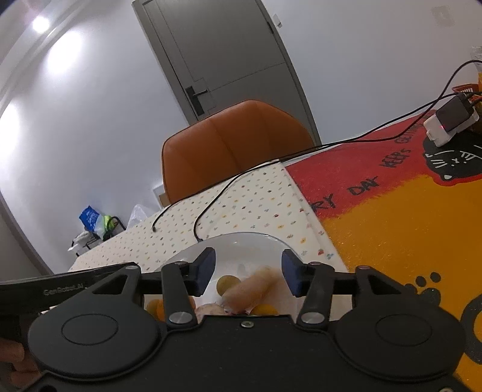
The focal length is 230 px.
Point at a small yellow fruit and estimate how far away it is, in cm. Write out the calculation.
Location: (226, 283)
Endpoints: (216, 290), (235, 276)
Apparent size = √((235 − 216)² + (290 − 276)²) = 24 px
Physical size ≈ 2.4 cm
Depth = focal length × physical size / apparent size = 230 × 2.4 / 24 = 23.0 cm
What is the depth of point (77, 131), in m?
1.466
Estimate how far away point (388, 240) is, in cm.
20.2
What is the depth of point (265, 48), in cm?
138.9
